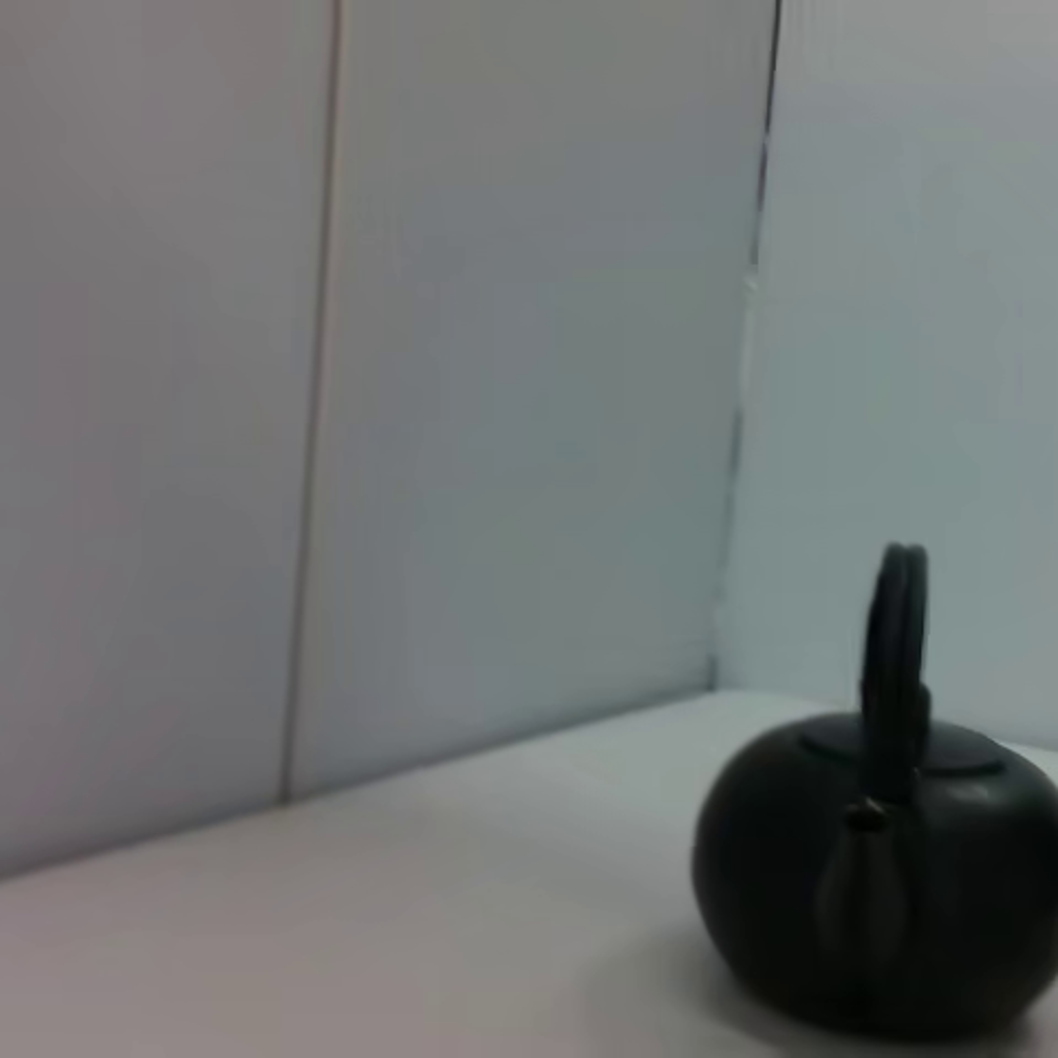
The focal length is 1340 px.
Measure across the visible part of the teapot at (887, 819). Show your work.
Actual size ≈ 11.5 cm
Edges: (704, 923), (1007, 752)
Apparent size = √((1007 - 704)² + (923 - 752)²) = 348 px
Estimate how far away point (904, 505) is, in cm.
91.2
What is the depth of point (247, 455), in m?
0.584
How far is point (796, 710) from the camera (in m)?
0.923
